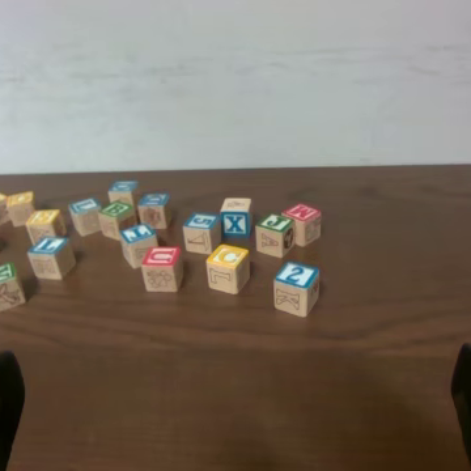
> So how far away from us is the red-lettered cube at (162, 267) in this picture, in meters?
0.374 meters
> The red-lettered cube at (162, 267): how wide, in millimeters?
35 millimeters
